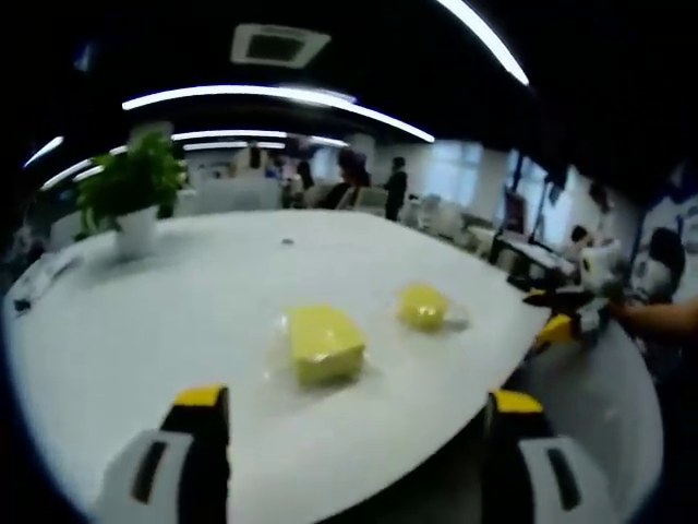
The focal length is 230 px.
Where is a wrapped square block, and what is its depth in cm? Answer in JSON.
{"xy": [324, 343], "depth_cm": 22.1}
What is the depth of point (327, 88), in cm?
307.8
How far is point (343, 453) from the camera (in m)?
0.152
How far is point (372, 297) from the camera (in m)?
0.408
